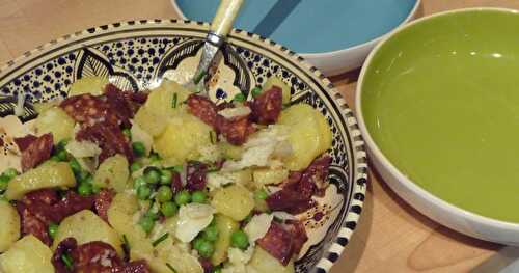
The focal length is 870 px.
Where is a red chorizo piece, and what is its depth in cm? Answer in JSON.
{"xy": [301, 188], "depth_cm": 48.3}
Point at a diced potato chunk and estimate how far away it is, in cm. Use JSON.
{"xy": [41, 180], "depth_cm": 46.9}
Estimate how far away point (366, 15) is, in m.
0.60
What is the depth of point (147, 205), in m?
0.47
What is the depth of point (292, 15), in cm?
60.6
